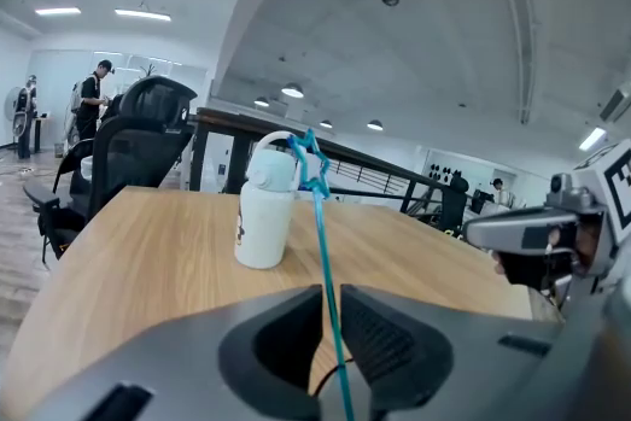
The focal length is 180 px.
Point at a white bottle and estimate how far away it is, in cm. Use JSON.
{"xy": [268, 191], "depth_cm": 25.1}
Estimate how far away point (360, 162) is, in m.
1.014
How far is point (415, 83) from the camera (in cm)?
391.2
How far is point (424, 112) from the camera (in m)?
5.048
